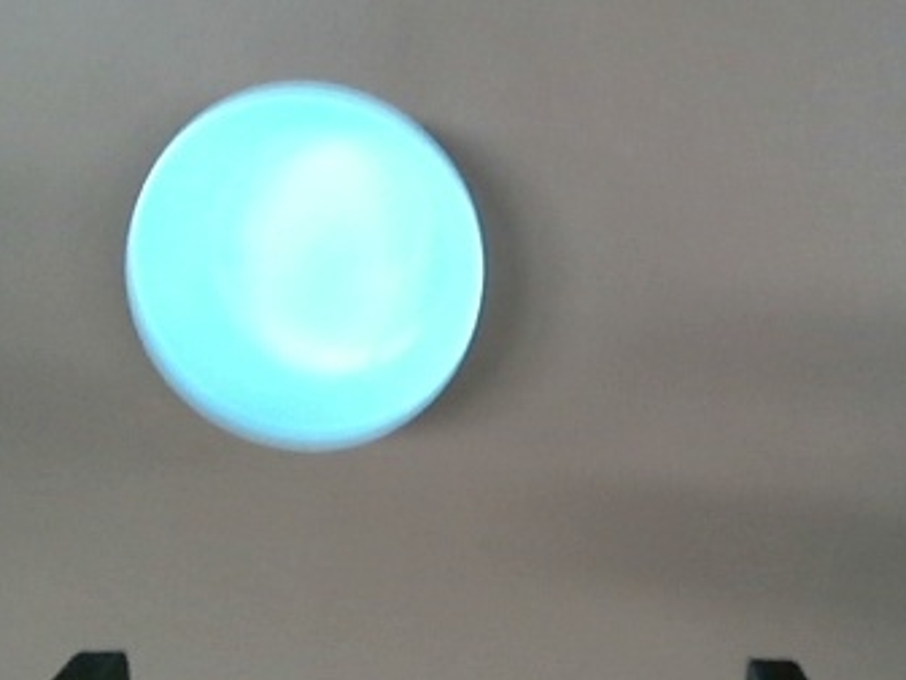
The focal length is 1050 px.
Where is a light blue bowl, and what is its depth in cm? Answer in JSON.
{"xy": [303, 241], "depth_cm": 38.5}
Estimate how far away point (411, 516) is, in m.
0.41
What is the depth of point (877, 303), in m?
0.39
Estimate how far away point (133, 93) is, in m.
0.38
